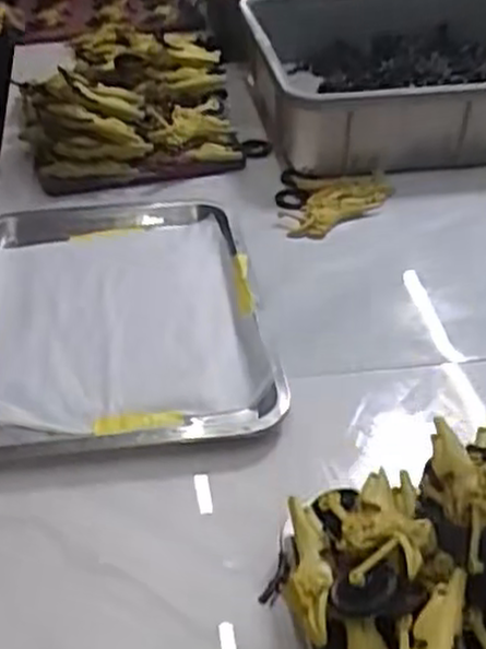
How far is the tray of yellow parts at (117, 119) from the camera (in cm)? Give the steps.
Opposite edges: (20, 136), (237, 137)
Physical span: about 24.9 cm
Apparent span = sqrt((237 - 20)^2 + (137 - 136)^2) = 217 px
Focal length: about 820 px
Distance = focal length * physical span / apparent span = 820 * 24.9 / 217 = 94.1 cm
